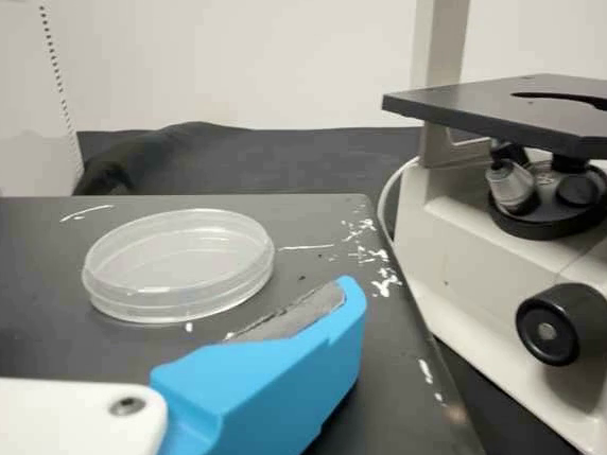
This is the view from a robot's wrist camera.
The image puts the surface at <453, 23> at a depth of 40 cm.
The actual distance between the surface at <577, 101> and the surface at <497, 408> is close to 21 cm.
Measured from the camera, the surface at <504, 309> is 33 cm away.
